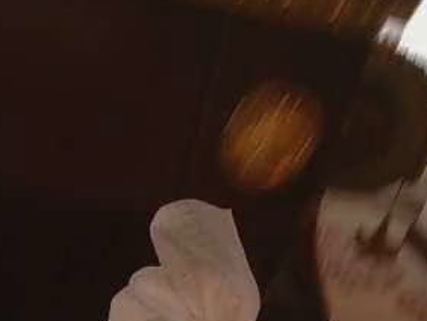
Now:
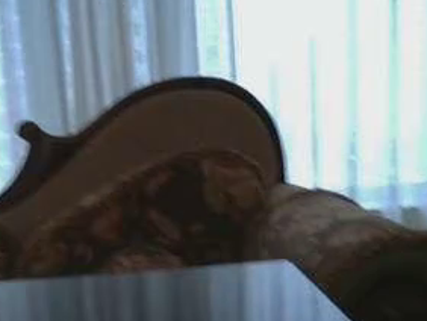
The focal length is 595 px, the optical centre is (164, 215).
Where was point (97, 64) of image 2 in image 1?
out of view
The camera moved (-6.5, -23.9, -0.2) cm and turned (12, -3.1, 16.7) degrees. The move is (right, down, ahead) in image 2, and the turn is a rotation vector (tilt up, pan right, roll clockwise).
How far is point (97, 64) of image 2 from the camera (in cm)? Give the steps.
In image 1: out of view, so can't triangulate
Estimated depth ≈ 244.7 cm
